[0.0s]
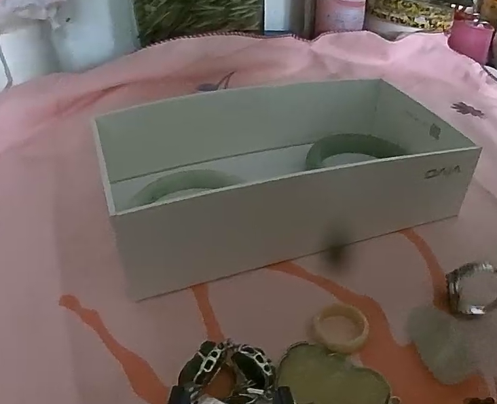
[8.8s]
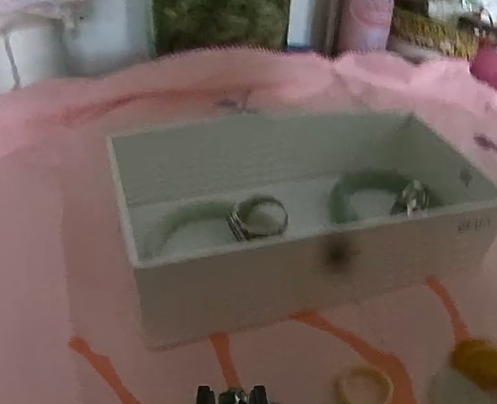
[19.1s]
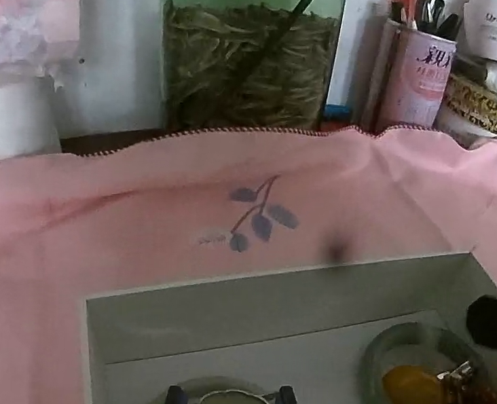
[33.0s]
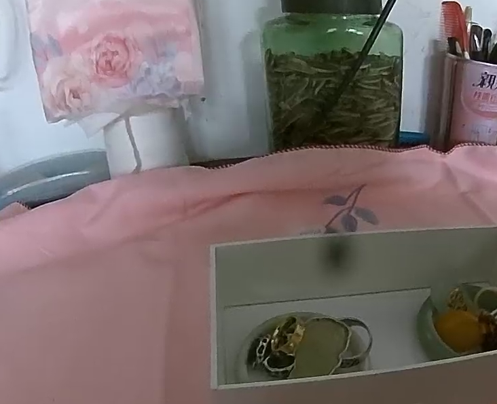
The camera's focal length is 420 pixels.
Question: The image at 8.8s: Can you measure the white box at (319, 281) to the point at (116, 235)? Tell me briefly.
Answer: I get 10.2cm.

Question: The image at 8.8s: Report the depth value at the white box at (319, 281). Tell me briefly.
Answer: It's roughly 16.3cm from the lens.

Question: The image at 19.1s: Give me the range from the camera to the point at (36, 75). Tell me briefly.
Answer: I'd estimate 21.1cm.

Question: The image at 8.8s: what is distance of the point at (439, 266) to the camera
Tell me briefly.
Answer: It's 19.3cm away.

